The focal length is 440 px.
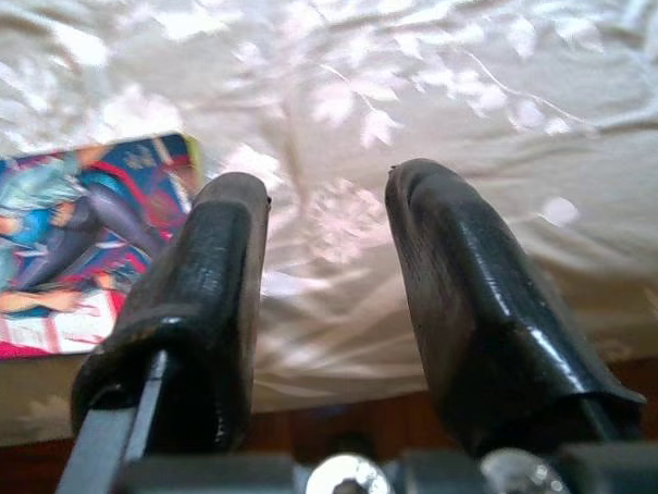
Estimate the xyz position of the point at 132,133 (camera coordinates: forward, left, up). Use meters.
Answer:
(0.330, 0.151, 0.087)

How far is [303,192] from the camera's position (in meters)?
0.312

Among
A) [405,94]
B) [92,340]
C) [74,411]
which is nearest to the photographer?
[74,411]

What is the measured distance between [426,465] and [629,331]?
1.063 feet

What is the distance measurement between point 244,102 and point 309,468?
321mm

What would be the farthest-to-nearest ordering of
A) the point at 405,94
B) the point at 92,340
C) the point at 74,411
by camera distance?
the point at 405,94, the point at 92,340, the point at 74,411

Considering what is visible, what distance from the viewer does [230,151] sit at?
0.323 metres

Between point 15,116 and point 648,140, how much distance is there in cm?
47.2

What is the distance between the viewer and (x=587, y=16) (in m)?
0.334

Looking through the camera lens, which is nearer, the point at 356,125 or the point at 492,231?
the point at 492,231

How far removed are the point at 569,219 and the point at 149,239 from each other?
0.282 meters

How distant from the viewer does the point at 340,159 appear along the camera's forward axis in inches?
12.44

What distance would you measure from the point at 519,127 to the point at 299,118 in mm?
159

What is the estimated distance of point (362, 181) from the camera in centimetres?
31.0

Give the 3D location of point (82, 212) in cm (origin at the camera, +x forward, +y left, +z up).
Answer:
(30.1, 17.2, 2.4)

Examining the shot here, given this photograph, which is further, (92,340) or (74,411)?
(92,340)

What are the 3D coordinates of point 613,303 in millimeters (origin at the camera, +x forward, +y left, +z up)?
(296, -192, -38)

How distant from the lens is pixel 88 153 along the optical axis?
1.016ft

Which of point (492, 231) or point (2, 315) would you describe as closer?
point (492, 231)

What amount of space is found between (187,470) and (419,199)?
55 millimetres

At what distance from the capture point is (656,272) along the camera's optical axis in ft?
0.950

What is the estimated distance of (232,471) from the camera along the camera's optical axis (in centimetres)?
4.9

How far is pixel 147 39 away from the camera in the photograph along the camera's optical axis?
35.6 cm
